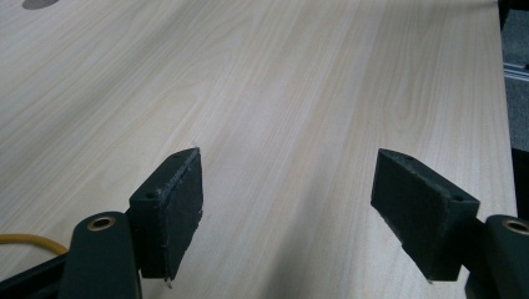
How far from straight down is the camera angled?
Approximately 34°
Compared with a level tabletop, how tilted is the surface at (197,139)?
Approximately 0°
